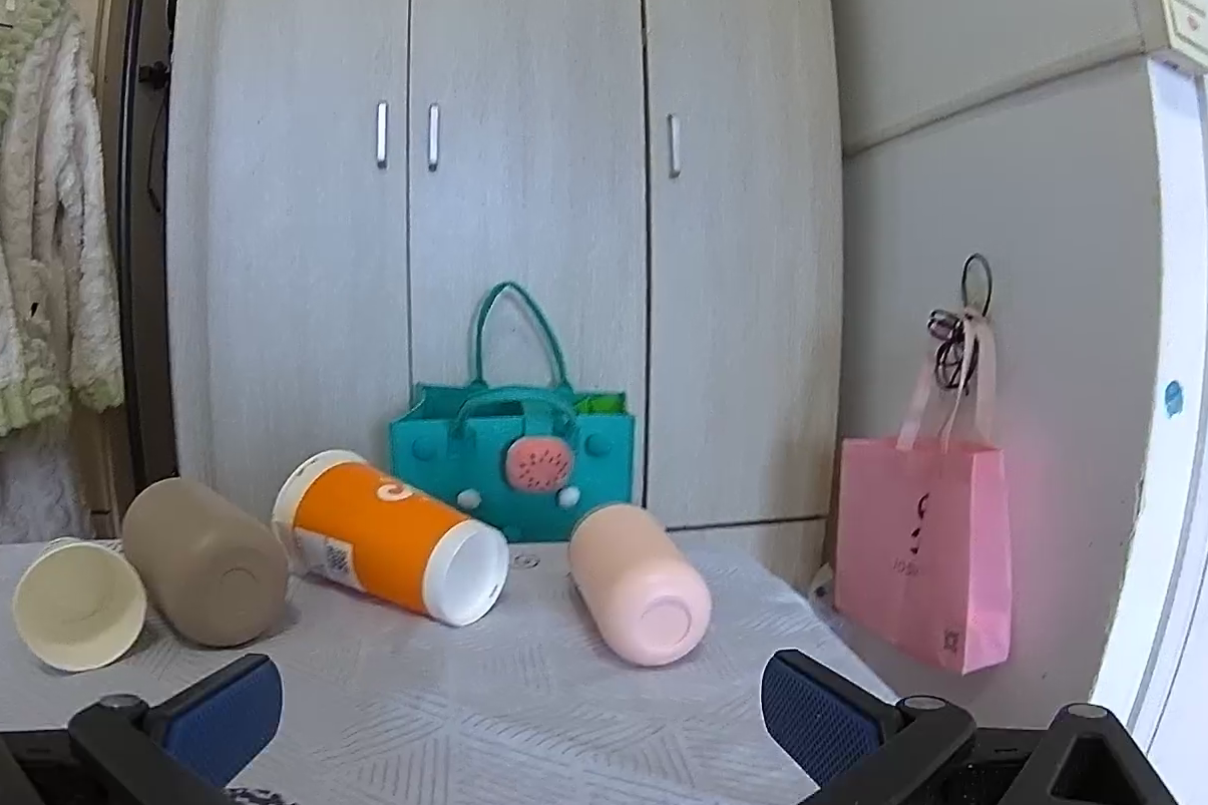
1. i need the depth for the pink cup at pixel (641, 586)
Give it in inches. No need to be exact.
The pink cup at pixel (641, 586) sits about 14 inches away.
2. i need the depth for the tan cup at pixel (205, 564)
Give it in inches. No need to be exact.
The tan cup at pixel (205, 564) sits about 14 inches away.
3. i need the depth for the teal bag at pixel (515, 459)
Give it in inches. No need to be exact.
The teal bag at pixel (515, 459) sits about 33 inches away.
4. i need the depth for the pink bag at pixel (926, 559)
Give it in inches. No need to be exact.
The pink bag at pixel (926, 559) sits about 31 inches away.
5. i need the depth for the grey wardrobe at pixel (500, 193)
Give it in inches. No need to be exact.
The grey wardrobe at pixel (500, 193) sits about 38 inches away.
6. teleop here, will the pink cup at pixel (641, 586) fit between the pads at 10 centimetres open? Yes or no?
Yes
